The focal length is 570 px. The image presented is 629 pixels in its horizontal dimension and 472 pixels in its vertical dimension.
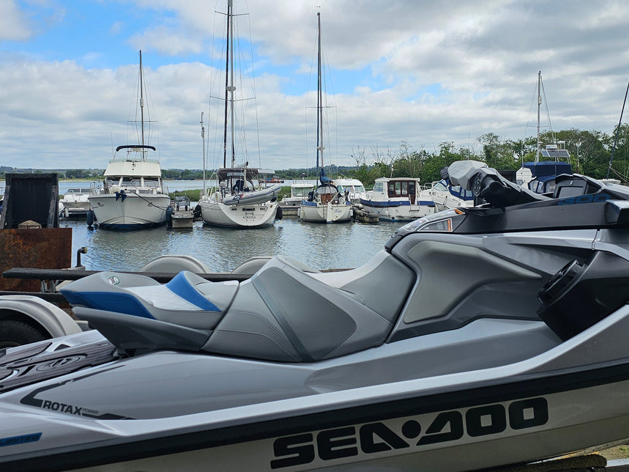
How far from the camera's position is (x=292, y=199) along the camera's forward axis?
51318 mm

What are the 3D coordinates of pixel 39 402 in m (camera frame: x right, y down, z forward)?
(-0.82, 0.49, 1.79)

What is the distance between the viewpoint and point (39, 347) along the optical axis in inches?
101

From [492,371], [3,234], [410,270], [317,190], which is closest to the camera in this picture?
[492,371]

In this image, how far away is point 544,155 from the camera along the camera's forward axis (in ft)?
18.5

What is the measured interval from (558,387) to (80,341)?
6.12 feet

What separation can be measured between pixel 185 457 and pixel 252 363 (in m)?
0.31

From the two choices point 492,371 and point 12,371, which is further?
point 12,371

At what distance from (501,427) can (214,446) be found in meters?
0.84

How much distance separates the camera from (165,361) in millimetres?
1801

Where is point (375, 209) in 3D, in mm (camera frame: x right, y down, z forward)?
(4089, -1772, 38300)

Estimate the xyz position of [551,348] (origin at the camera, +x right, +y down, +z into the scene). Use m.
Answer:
(0.74, 0.35, 1.81)

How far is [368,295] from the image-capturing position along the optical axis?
2.04 meters

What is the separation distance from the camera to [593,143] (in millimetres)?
48506

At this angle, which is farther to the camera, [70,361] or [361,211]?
[361,211]

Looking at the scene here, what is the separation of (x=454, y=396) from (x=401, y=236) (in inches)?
27.7

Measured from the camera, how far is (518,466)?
195 cm

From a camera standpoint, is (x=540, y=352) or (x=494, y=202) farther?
(x=494, y=202)

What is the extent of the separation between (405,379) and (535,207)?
838 mm

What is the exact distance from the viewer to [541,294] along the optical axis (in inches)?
71.4

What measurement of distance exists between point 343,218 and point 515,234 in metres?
36.5

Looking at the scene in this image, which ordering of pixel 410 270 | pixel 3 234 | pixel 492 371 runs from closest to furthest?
1. pixel 492 371
2. pixel 410 270
3. pixel 3 234

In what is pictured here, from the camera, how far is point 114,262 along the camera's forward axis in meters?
20.8
